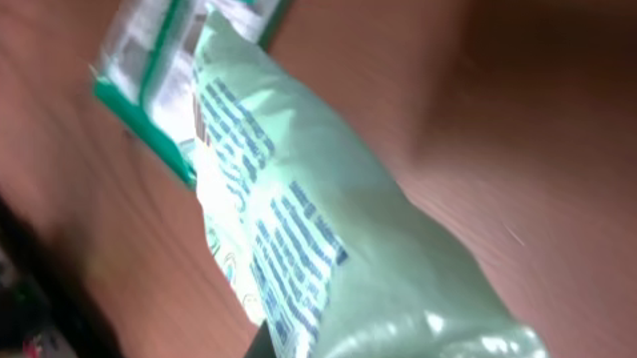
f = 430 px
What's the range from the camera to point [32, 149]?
Around 447 mm.
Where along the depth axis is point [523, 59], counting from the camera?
Around 191 mm.
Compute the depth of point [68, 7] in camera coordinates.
Around 402 mm.
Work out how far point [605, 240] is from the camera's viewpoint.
Around 177 mm.
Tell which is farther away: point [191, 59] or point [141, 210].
Point [141, 210].
